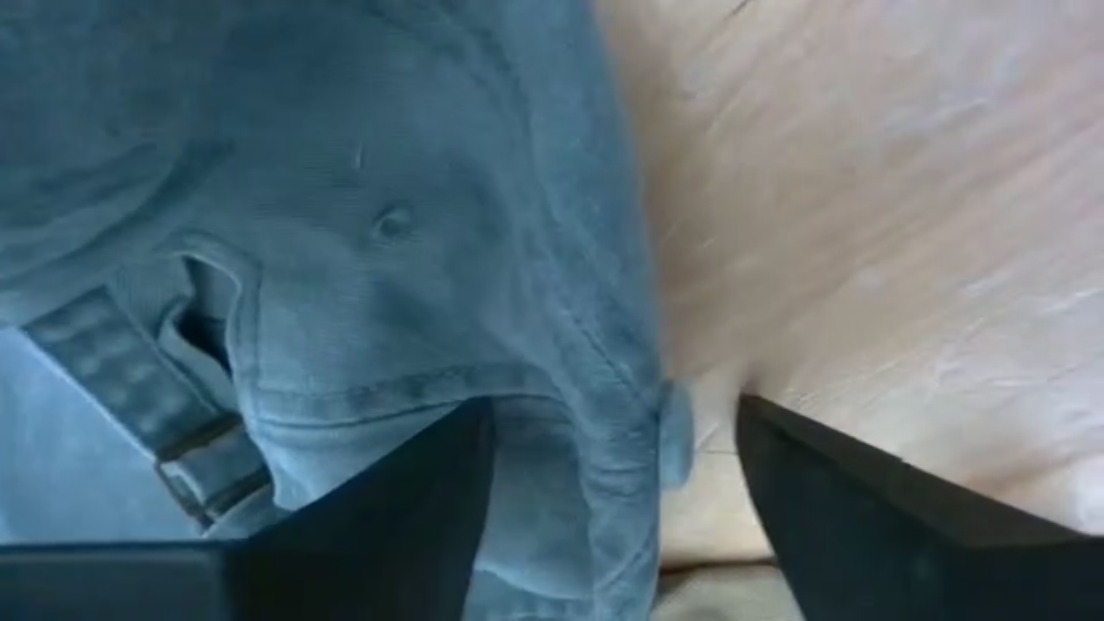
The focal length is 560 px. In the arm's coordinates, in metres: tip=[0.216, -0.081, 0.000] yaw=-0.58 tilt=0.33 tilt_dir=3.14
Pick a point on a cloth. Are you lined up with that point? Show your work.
Cloth: pixel (357, 152)
Going straight down, the gripper lands at: (608, 414)
Error right in the image ≈ -0.045 m
Error up in the image ≈ 0.048 m
Image right, in the arm's axes = (cos(yaw), sin(yaw)) = (cos(-0.58), sin(-0.58)) = (0.836, -0.548)
Image up, in the arm's axes = (-sin(yaw), cos(yaw)) = (0.548, 0.836)
Move = error right * image right + error up * image up = -0.045 * (0.836, -0.548) + 0.048 * (0.548, 0.836) = (-0.011, 0.065) m
New position = tip + move = (0.216, -0.081) + (-0.011, 0.065) = (0.205, -0.016) m
Distance to move = sqrt((-0.011)^2 + 0.065^2) = 0.066 m
Lined up (within 0.02 m)? 0.066 >= 0.02, so no
